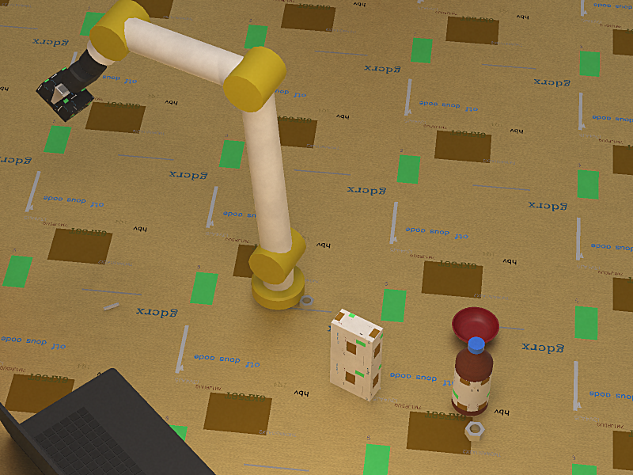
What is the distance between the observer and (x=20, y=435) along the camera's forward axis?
3.050 m

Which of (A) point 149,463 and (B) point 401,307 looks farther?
(B) point 401,307

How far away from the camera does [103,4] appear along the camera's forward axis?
4.095m

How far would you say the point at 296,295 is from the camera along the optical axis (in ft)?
11.348

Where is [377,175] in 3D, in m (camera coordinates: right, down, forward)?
(0.131, -0.133, 3.725)

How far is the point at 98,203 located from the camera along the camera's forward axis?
366.5 centimetres

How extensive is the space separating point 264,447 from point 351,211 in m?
0.624

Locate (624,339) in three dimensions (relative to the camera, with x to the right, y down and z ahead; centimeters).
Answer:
(60.5, 20.0, 342.8)

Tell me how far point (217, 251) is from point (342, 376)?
432 mm

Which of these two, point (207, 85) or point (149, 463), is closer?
point (149, 463)

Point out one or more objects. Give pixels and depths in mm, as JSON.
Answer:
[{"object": "bottle", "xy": [472, 378], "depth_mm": 3215}, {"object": "box", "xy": [66, 102], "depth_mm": 3375}]

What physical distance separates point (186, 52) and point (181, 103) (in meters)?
0.722

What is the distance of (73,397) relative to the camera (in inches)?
130.37

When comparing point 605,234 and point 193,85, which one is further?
point 193,85

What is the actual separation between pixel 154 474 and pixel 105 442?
12.0 cm

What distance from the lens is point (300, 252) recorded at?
3.422 meters

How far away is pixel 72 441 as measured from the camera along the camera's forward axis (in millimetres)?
3242

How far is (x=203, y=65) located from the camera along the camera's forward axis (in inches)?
123.26
